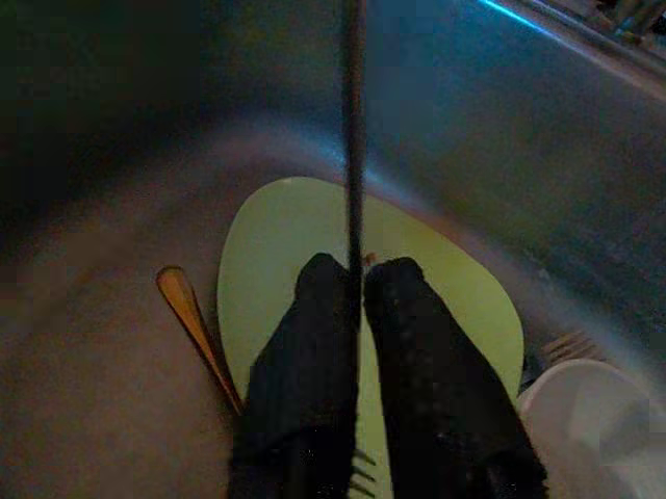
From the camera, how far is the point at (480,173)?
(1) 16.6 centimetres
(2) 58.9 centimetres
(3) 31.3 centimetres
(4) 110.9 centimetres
(3) 31.3 centimetres
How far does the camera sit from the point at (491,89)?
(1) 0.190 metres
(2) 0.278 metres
(2) 0.278 metres
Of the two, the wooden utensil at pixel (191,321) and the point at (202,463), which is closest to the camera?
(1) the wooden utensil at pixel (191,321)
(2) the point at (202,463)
(2) the point at (202,463)
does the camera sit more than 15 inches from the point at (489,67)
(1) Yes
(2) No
(2) No
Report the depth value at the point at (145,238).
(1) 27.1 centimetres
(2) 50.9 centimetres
(1) 27.1 centimetres
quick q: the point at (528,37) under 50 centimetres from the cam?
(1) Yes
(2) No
(1) Yes
